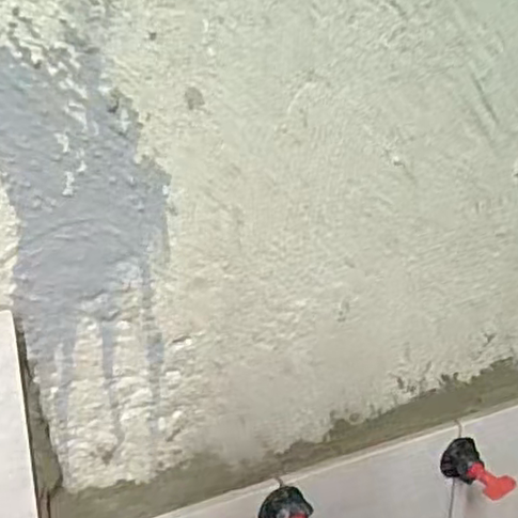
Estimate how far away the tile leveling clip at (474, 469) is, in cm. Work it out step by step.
Edges: (448, 444), (503, 497)
Physical span ≈ 5.5 cm
Span in pixels = sqrt((503 - 448)^2 + (497 - 444)^2) = 76 px
Focal length ≈ 700 px
Distance from the camera = focal length * physical span / span in pixels = 700 * 5.5 / 76 = 50.7 cm
